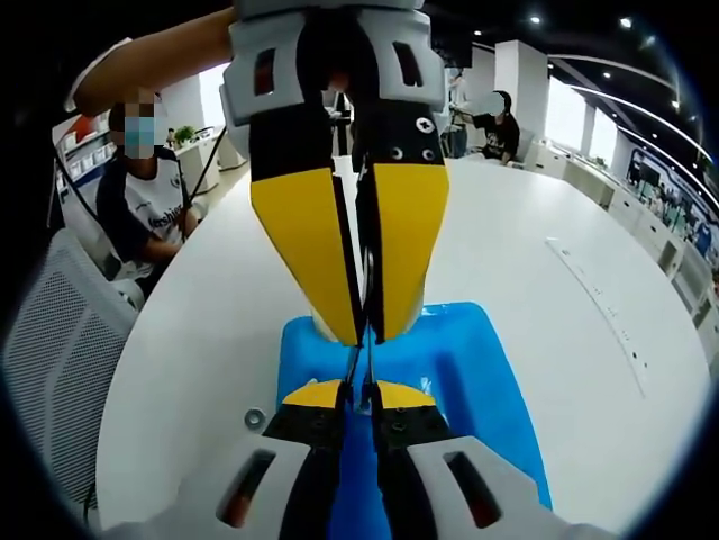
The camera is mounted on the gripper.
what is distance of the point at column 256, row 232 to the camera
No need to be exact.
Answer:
306 millimetres
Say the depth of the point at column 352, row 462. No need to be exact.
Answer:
109 millimetres
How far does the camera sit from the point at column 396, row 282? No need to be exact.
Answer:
61 millimetres
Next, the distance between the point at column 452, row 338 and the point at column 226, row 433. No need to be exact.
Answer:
172 millimetres
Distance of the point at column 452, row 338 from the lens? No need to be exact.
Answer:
151 millimetres
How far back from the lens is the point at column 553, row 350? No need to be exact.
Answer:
159 millimetres
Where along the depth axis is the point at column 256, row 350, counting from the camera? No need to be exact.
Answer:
172 millimetres
